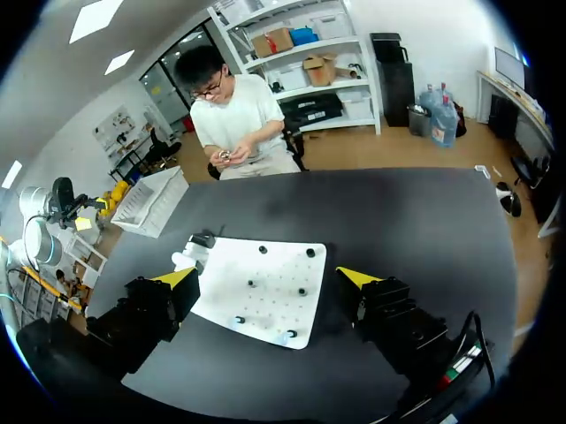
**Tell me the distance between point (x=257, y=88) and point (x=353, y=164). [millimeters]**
993

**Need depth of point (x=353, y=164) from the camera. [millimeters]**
1419

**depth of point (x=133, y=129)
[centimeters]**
330.5

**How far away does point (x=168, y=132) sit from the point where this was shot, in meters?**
4.285

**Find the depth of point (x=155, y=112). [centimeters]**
381.0

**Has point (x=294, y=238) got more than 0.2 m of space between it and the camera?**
Yes.

